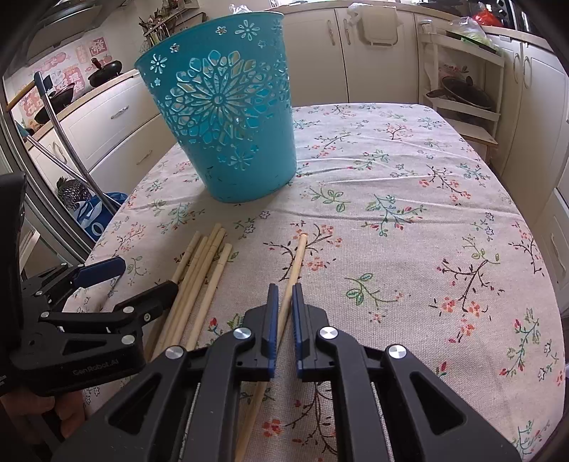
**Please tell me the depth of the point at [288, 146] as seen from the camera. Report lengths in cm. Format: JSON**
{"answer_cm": 19}

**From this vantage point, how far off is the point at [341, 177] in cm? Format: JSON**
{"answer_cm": 20}

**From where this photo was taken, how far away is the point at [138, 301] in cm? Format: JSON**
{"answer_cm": 11}

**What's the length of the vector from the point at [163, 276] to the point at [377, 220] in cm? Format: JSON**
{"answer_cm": 18}

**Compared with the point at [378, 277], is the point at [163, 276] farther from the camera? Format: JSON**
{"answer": true}

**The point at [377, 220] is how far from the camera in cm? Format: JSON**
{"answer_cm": 15}

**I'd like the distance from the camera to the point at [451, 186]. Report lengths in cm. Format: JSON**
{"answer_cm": 16}

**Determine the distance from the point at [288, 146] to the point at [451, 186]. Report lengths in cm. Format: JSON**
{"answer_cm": 16}

